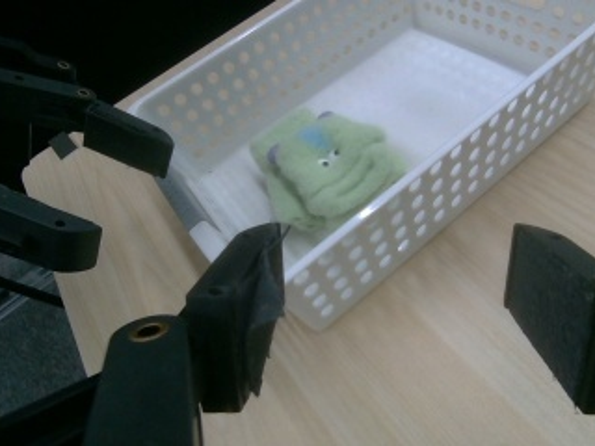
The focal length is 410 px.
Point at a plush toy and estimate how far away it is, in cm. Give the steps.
Location: (328, 160)
Edge pixels: (271, 201), (371, 126)
Span in the image = √((371 − 271)² + (201 − 126)²) = 125 px
Actual span ≈ 8.5 cm
Depth = focal length × actual span ÷ span in the image = 410 × 8.5 ÷ 125 = 27.9 cm
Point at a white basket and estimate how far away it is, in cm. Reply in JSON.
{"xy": [467, 73], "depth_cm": 34.5}
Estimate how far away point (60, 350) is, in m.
1.066
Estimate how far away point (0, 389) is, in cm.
104.1
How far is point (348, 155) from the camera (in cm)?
26.1
